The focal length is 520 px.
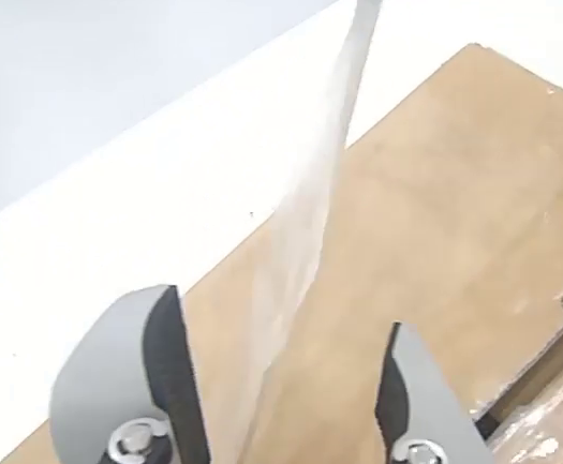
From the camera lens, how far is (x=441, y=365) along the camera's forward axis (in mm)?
180

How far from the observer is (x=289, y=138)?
46.0 cm

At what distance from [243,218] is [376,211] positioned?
0.721ft

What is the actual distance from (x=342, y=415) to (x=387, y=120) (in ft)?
0.451

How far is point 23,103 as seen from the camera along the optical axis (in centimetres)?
145.4

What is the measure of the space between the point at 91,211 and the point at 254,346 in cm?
30.7

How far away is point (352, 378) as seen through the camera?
186 millimetres

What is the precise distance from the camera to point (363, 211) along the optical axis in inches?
8.82

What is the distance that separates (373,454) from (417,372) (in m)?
0.077

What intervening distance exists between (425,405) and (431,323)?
9.4cm

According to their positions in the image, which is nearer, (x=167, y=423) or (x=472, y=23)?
(x=167, y=423)

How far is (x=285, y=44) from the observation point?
51.2cm

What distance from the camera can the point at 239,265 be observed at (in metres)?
0.224

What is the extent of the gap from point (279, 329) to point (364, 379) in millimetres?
40

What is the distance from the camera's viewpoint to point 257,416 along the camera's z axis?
188 millimetres

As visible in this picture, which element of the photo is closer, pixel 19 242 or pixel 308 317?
pixel 308 317

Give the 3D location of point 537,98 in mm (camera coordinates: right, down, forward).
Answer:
(112, -58, 235)

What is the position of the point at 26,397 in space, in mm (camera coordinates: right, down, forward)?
(-202, 127, 383)

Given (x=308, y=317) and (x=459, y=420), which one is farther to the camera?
(x=308, y=317)

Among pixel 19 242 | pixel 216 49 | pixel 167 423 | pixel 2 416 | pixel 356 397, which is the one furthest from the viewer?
pixel 216 49

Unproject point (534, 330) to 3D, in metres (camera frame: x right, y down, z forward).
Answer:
(0.092, 0.035, 0.179)

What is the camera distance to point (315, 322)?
20.2 cm

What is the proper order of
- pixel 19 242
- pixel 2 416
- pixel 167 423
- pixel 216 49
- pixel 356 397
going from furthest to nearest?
pixel 216 49, pixel 19 242, pixel 2 416, pixel 356 397, pixel 167 423
